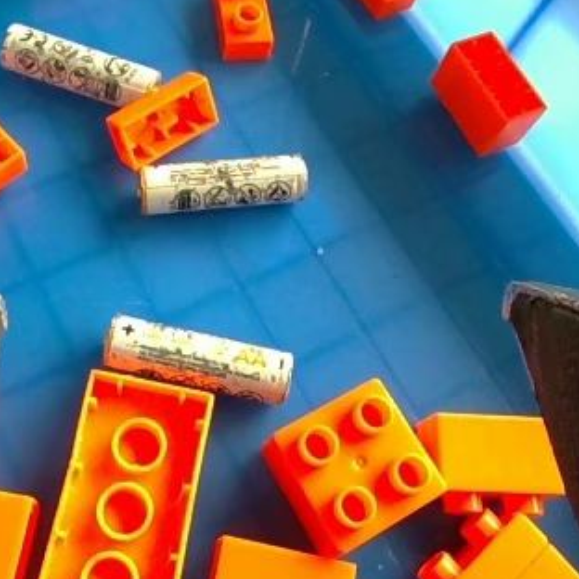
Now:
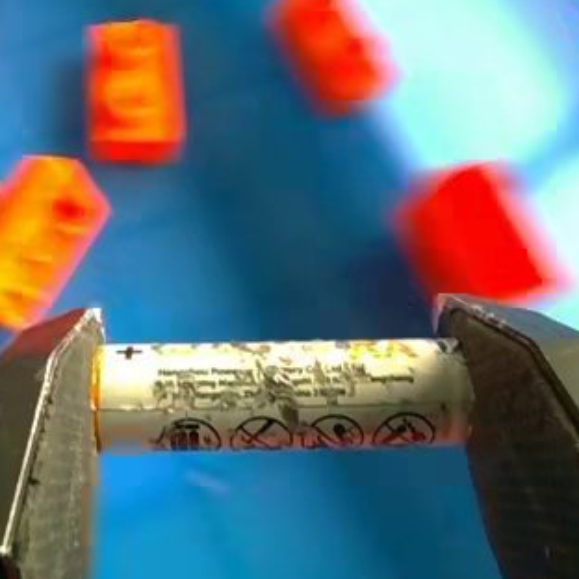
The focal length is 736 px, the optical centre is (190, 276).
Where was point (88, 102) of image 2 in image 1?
[219, 19]
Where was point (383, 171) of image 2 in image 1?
[418, 52]
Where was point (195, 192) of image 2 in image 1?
[293, 73]
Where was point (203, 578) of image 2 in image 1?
[329, 297]
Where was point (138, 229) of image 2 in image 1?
[258, 98]
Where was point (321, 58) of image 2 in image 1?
out of view
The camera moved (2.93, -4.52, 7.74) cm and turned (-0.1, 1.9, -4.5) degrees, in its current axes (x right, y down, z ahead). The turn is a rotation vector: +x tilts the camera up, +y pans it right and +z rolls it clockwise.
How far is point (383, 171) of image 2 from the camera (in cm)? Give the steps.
Same point in image 1: (418, 52)
Lens distortion: small
Without the rotation = (418, 52) rotated by (0.1, -1.9, 4.5) degrees = (408, 70)
Disparity in y = 70 − 171 = -101 px
Pixels from centre = 70 − 276 = -206 px
Depth = (focal length × move down − pixels from centre × move ahead) ÷ disparity = (736 × (-4.52) − (-206) × 7.74) ÷ (-101) = (-3326.72 − (-1594.44)) ÷ (-101) = -1732.28 ÷ (-101) = 17.2 cm
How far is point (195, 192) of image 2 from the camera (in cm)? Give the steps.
Same point in image 1: (293, 73)
Lens distortion: small
Without the rotation = (293, 73) rotated by (0.1, -1.9, 4.5) degrees = (284, 80)
Disparity in y = 80 − 192 = -112 px
Pixels from centre = 80 − 276 = -196 px
Depth = (focal length × move down − pixels from centre × move ahead) ÷ disparity = (736 × (-4.52) − (-196) × 7.74) ÷ (-112) = (-3326.72 − (-1517.04)) ÷ (-112) = -1809.68 ÷ (-112) = 16.2 cm
